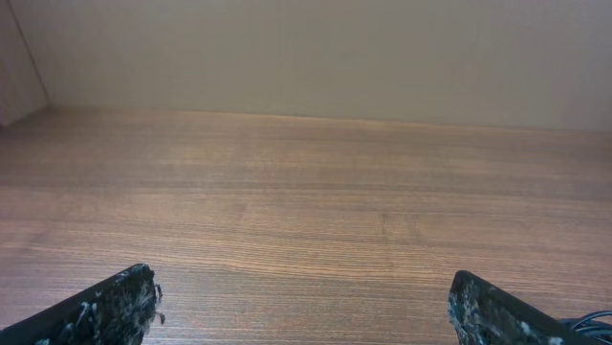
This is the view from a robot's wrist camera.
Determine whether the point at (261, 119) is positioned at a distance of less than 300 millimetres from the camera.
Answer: No.
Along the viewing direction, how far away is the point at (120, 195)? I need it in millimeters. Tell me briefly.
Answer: The depth of the point at (120, 195) is 386 millimetres.
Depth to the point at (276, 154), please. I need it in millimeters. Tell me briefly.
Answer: The point at (276, 154) has a depth from the camera of 484 millimetres.
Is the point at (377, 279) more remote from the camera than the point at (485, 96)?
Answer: No.
